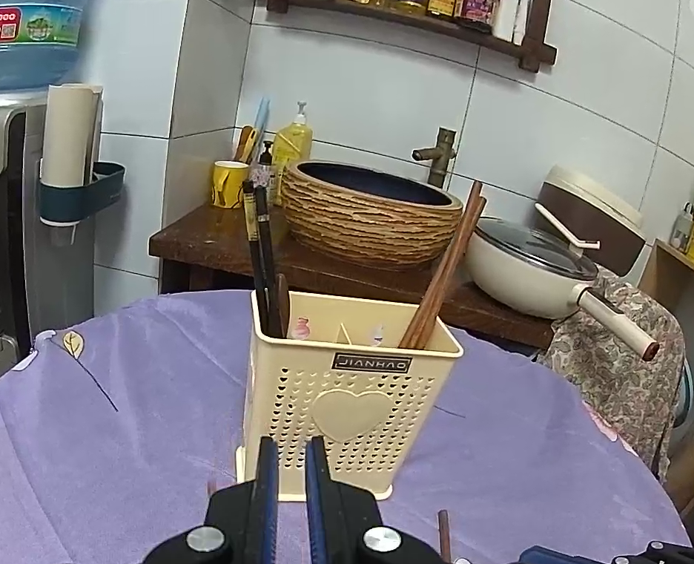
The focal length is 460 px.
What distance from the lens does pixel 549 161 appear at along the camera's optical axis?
3.760 feet

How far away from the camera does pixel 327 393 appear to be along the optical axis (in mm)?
292

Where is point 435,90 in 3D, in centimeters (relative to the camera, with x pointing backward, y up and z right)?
(-110.9, 50.1, 24.1)

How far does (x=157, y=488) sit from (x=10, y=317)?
1.884ft

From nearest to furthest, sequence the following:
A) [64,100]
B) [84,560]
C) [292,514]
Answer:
1. [84,560]
2. [292,514]
3. [64,100]

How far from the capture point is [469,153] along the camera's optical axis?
3.811ft

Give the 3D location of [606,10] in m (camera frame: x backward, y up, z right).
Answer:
(-0.961, 0.779, 0.752)

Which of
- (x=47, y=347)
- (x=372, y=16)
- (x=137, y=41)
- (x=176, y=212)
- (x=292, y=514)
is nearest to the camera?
(x=292, y=514)

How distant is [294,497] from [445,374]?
0.15 meters

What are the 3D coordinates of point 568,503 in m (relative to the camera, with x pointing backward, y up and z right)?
(-0.382, -0.213, 0.232)

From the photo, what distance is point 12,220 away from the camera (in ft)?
1.93

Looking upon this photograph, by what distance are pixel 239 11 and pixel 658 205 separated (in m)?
1.28

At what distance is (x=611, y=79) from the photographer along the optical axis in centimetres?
103.6

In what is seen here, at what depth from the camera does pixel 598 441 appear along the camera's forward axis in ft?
1.56

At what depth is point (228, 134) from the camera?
113.7cm

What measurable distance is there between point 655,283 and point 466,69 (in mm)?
857

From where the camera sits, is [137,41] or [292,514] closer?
[292,514]

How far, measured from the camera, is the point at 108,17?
27.74 inches

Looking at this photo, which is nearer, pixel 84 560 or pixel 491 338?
pixel 84 560

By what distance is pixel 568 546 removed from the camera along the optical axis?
13.04 inches

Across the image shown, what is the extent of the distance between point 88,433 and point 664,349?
1040mm

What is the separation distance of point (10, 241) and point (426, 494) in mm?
710
